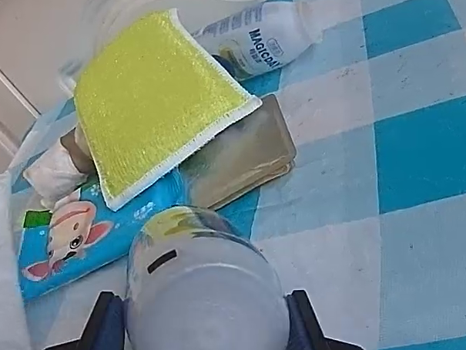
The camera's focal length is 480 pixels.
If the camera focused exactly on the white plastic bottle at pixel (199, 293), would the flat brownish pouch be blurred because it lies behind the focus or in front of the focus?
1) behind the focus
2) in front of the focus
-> 1)
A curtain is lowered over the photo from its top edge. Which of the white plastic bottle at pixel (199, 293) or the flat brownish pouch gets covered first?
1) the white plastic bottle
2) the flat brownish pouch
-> 2)
